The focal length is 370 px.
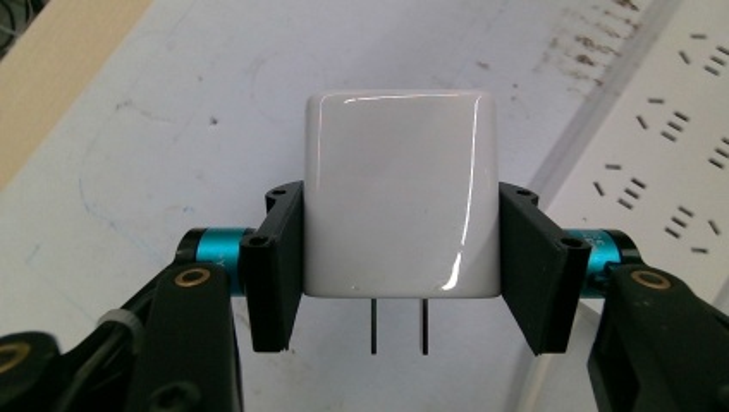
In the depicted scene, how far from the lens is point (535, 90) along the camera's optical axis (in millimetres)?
226

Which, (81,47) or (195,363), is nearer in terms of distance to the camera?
(195,363)

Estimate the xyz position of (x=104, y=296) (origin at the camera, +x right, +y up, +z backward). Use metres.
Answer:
(-0.159, -0.056, -0.227)

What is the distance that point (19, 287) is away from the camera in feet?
0.764

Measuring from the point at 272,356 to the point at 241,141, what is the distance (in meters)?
0.132

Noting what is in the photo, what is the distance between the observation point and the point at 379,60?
23.7 centimetres

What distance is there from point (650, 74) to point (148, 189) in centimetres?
29.6

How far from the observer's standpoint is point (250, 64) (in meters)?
0.245

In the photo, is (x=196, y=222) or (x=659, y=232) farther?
(x=196, y=222)

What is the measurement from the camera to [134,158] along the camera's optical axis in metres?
0.241

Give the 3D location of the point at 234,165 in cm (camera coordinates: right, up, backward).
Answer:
(-8.1, 2.5, -23.5)

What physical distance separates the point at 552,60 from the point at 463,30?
0.191 ft

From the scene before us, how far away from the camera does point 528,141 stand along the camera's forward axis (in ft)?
0.725

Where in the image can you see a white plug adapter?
(401, 194)

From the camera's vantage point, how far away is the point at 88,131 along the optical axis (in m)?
0.248

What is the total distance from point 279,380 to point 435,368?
0.088 meters

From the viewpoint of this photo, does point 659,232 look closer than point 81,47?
Yes

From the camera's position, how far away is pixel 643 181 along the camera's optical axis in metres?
0.184
